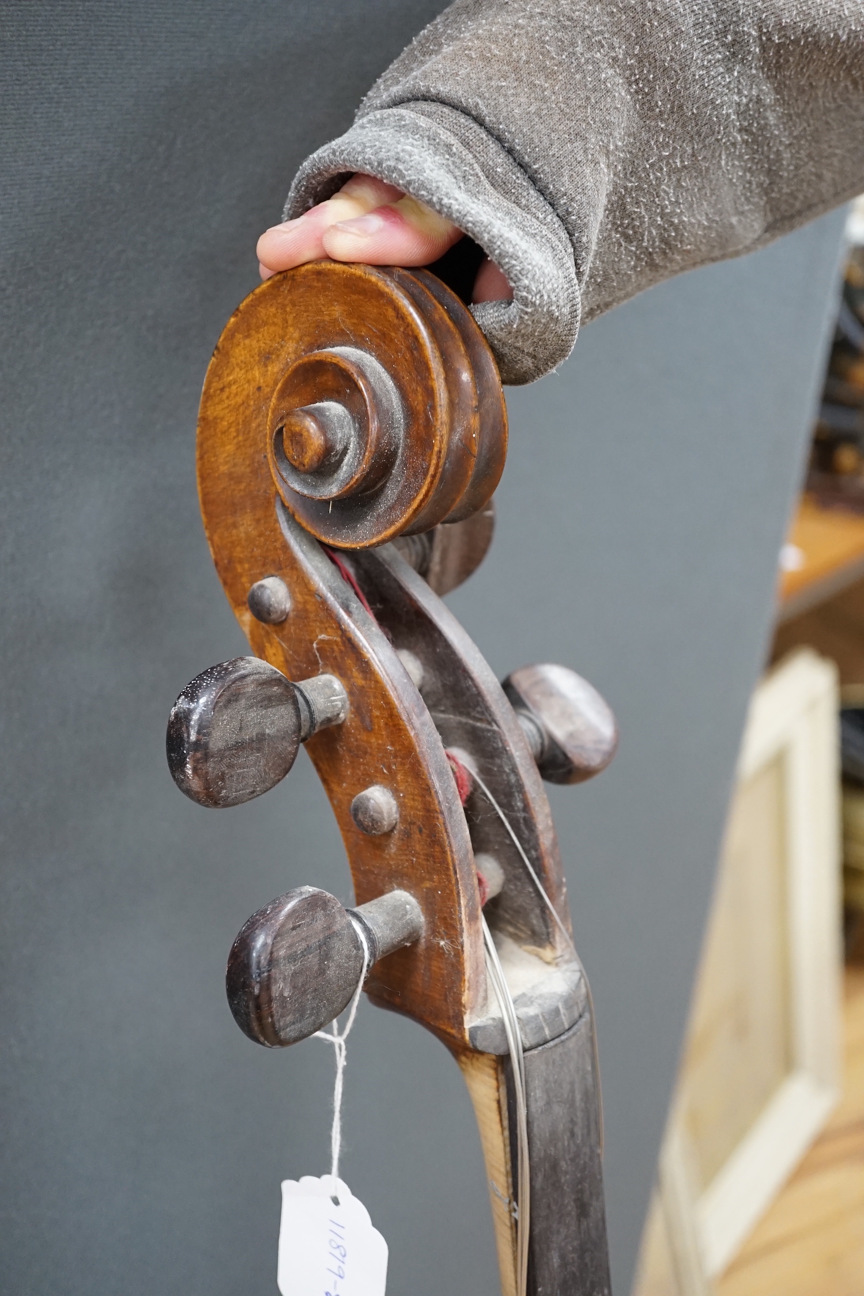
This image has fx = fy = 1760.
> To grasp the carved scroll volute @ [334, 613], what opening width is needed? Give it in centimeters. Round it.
7 cm, roughly.
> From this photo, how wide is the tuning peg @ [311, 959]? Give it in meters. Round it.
My estimate is 0.03 m.
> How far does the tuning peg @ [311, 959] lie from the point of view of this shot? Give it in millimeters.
Approximately 438 mm.
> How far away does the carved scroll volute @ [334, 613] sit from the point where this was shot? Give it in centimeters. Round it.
Its depth is about 48 cm.
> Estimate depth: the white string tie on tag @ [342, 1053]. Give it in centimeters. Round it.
Close to 49 cm.
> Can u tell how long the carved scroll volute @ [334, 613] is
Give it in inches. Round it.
Maybe 8 in.
